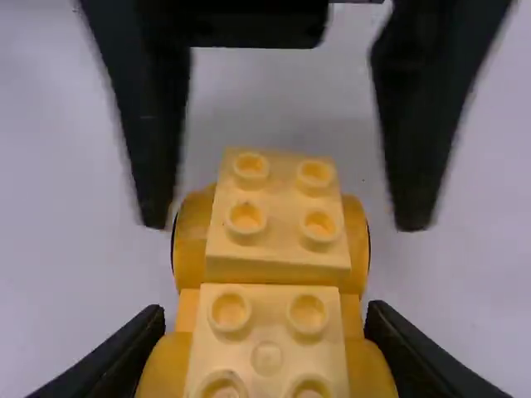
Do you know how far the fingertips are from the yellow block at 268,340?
1.2 inches.

